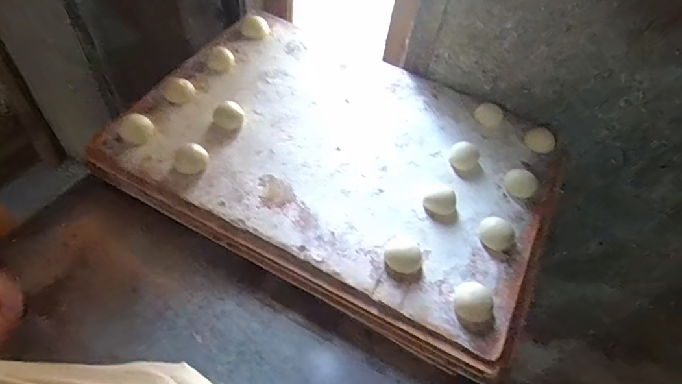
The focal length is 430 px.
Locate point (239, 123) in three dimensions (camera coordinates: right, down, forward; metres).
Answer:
(-0.151, -0.101, 0.645)

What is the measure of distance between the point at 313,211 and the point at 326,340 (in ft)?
0.532

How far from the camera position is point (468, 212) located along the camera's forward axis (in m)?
0.588

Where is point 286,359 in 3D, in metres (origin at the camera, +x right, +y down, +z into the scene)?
(-0.063, 0.192, 0.493)

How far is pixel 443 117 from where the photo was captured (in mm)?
704

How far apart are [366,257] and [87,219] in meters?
0.378

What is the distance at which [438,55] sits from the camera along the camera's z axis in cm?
74.2

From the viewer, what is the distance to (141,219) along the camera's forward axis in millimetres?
592

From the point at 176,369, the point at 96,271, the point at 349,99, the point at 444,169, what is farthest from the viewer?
the point at 349,99

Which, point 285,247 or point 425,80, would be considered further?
point 425,80

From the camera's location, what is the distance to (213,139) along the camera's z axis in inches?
24.45

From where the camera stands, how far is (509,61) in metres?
0.685

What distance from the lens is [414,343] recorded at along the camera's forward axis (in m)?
0.496

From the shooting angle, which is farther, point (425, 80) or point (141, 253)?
point (425, 80)

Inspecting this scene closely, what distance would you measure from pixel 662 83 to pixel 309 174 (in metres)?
0.507

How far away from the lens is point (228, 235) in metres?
0.547

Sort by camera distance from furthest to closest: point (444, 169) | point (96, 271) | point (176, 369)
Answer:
point (444, 169), point (96, 271), point (176, 369)

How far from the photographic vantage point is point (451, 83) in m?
0.760

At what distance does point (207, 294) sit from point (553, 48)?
610mm

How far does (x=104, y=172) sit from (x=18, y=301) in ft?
0.647

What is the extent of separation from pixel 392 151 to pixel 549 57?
0.289m

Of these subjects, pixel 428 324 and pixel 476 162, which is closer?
pixel 428 324

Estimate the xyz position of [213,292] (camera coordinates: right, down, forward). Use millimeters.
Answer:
(-158, 124, 534)
